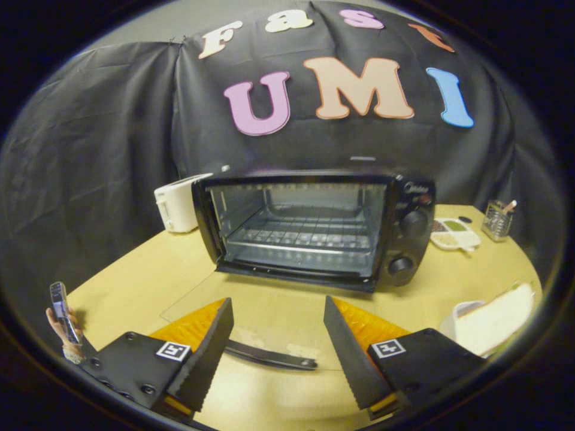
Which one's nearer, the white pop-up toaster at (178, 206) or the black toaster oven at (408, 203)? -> black toaster oven
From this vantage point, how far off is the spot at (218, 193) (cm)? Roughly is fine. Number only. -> 31
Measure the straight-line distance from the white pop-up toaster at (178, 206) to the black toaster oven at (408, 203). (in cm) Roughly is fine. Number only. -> 57
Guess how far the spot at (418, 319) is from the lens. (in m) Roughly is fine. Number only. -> 0.20
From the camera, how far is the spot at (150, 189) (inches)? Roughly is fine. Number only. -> 30
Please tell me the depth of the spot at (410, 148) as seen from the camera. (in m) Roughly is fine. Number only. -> 0.55
